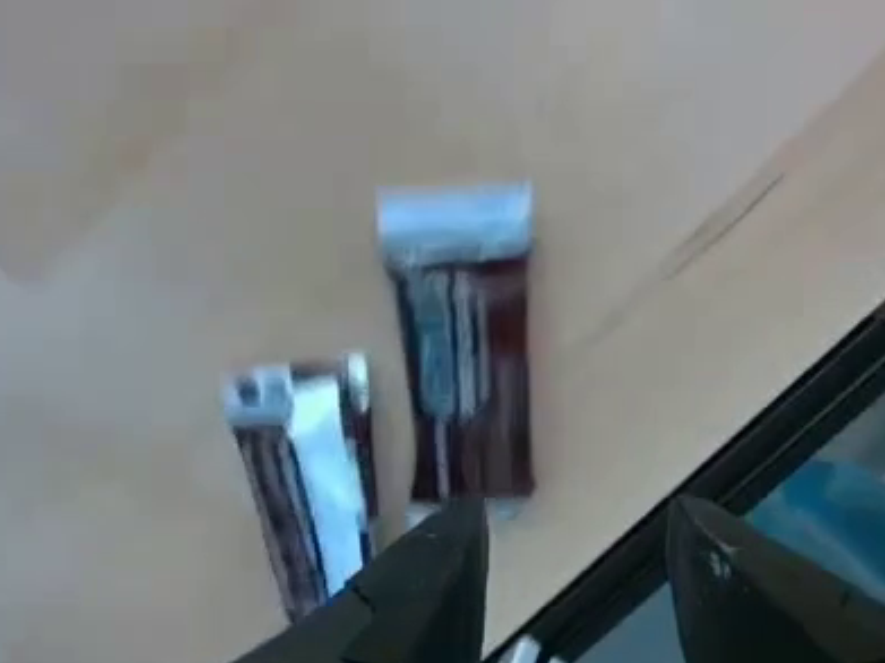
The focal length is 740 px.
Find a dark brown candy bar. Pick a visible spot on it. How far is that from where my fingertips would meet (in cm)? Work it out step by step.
Where the fingertips would meet: at (586, 532), depth: about 11.0 cm
Dark brown candy bar: at (295, 406), depth: about 16.0 cm
Ahead = object depth - fingertip depth = 16.0 - 11.0 = 5.0 cm
Right of the fingertips: about -5.9 cm
Down from the fingertips: about -1.9 cm
Straight-line distance = sqrt(ahead^2 + right^2 + down^2) = sqrt(5.0^2 + (-5.9)^2 + (-1.9)^2) = 8.0 cm
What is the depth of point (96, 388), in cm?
15.5
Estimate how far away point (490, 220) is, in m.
0.15
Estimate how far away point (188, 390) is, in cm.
16.0
